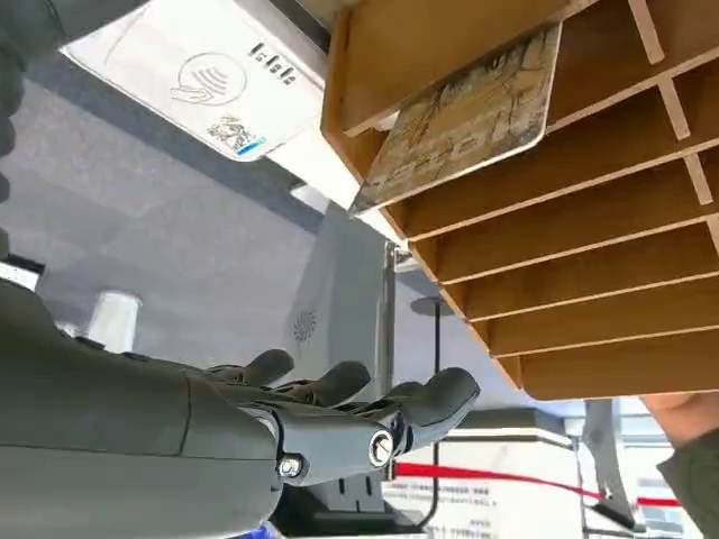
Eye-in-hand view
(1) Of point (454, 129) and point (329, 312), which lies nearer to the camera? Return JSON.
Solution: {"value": "point (454, 129)"}
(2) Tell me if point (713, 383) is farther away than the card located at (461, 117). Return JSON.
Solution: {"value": true}
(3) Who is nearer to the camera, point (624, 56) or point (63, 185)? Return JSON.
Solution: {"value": "point (624, 56)"}
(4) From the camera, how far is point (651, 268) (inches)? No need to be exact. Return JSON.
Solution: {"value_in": 7}
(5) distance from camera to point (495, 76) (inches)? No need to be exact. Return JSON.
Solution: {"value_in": 5}
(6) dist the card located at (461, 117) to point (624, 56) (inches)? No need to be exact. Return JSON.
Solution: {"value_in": 2}
